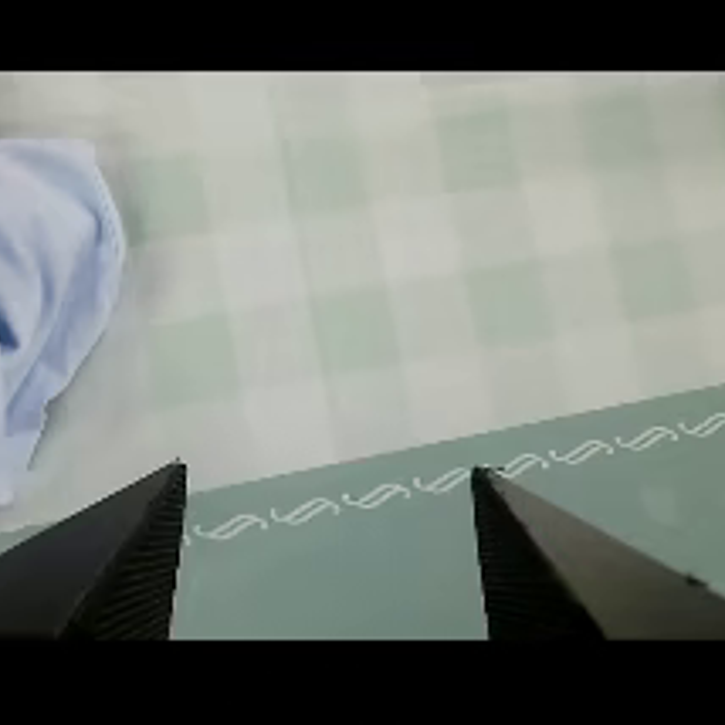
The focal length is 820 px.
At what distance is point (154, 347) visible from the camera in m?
0.369

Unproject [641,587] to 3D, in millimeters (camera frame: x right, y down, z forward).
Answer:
(28, 23, 82)

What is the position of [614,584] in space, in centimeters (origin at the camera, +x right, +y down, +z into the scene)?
(2.6, 2.3, 8.3)

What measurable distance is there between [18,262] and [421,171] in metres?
0.194

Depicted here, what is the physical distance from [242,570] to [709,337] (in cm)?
26.0

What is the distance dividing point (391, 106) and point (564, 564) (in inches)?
13.68

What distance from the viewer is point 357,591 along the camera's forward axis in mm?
373

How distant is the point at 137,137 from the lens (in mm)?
378

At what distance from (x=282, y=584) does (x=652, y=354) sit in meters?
0.214

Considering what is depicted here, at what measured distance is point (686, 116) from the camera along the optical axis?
1.411 feet

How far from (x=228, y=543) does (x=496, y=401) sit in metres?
0.143

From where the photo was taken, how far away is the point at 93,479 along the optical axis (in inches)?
14.10

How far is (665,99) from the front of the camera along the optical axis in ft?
1.407

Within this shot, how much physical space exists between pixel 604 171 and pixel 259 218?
0.178 metres

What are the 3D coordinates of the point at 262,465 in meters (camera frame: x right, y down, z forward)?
(-0.046, 0.047, 0.372)

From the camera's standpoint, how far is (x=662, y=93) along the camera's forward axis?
0.429 meters

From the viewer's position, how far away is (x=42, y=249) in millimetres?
365

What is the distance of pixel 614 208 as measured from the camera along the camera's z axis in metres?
0.417
